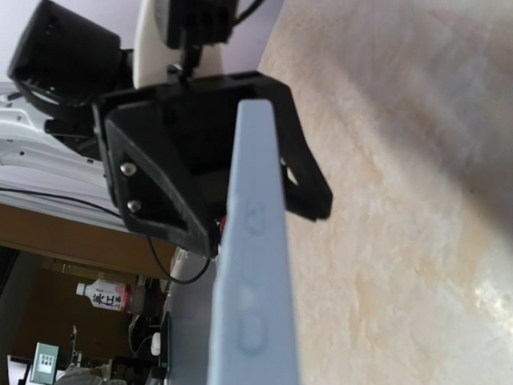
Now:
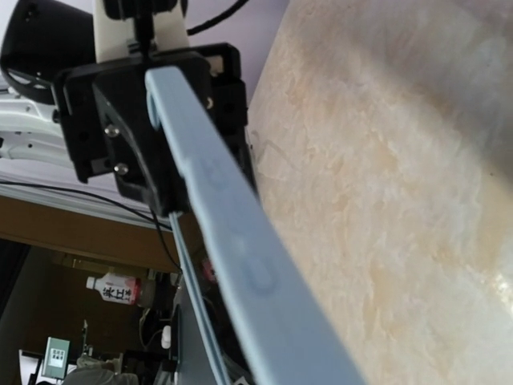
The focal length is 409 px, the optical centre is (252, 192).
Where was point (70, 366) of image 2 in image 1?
[58, 372]
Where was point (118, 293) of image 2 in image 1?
[108, 300]
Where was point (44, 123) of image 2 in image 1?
[36, 132]
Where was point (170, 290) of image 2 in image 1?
[160, 297]
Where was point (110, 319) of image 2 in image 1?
[99, 325]
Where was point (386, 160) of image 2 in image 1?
[372, 175]
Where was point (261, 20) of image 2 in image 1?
[251, 30]
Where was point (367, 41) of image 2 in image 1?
[354, 55]
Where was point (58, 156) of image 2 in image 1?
[48, 164]
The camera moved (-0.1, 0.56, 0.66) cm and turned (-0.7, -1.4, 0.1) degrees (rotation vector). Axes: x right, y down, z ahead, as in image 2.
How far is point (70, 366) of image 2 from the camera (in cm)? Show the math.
Same point in image 1: (58, 372)
Lens distortion: too large to triangulate
Depth ≈ 319.4 cm
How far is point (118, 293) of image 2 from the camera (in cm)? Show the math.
Same point in image 1: (108, 300)
Lens distortion: too large to triangulate
Depth ≈ 99.3 cm
